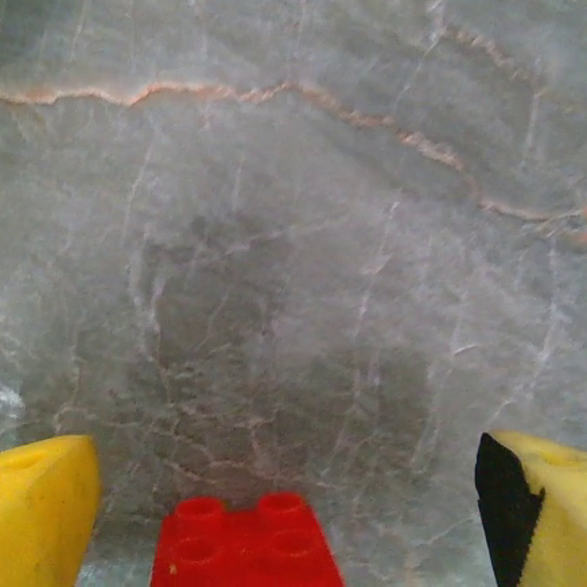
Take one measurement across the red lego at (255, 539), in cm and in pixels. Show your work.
Physical span ≈ 3.1 cm
Edges: (159, 539), (326, 539)
Span in the image = 326 − 159 = 167 px
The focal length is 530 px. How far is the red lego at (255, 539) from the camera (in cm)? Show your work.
Distance from the camera = focal length × physical span / span in the image = 530 × 3.1 / 167 = 9.8 cm
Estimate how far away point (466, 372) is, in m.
0.12
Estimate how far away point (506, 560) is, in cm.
8.1
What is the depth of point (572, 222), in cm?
12.1
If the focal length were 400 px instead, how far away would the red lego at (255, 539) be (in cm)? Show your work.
Distance from the camera = focal length × physical span / span in the image = 400 × 3.1 / 167 = 7.4 cm
